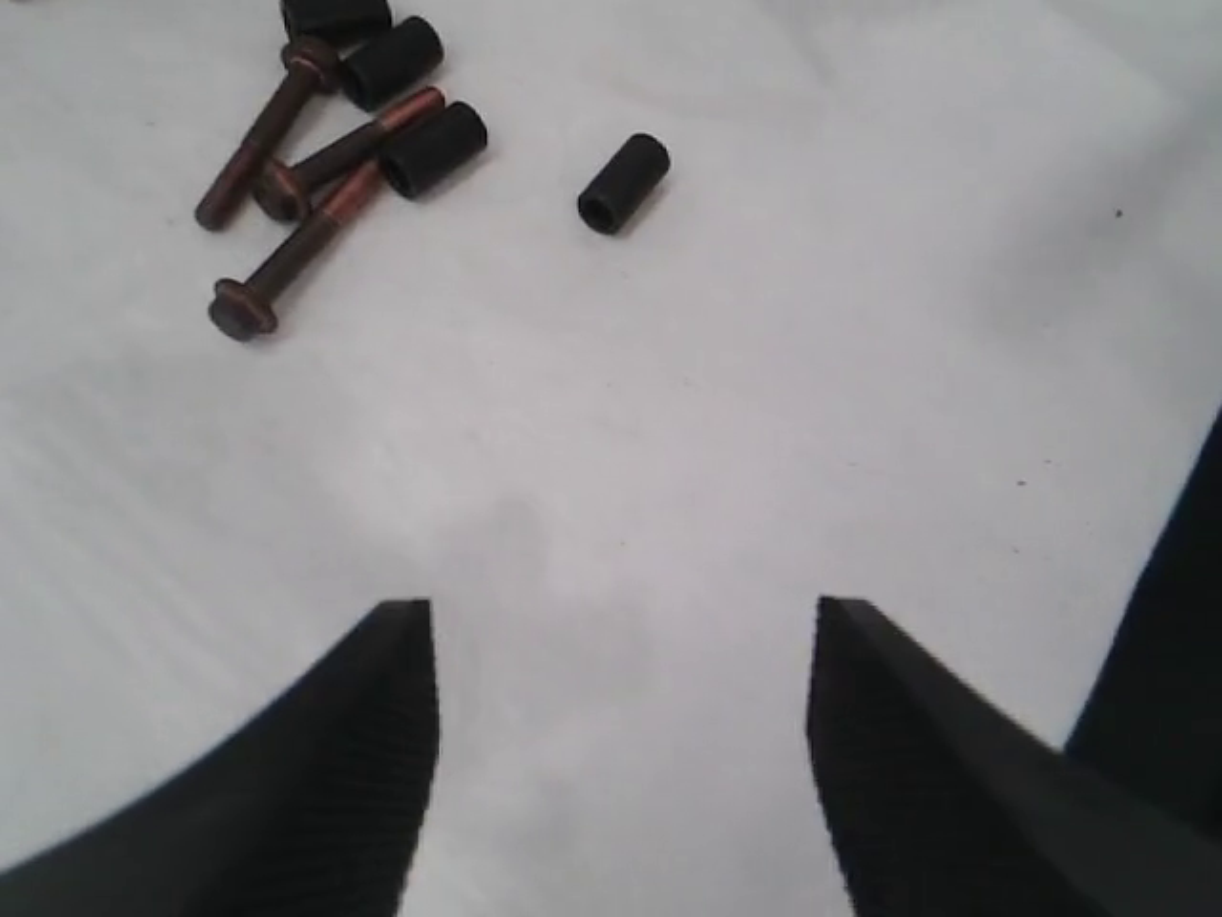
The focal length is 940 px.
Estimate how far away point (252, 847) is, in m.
0.07
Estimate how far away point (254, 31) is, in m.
0.32
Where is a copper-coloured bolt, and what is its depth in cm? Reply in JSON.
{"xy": [312, 62], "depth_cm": 30.4}
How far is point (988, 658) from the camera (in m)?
0.28
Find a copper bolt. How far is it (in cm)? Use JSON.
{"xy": [239, 310], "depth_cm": 26.1}
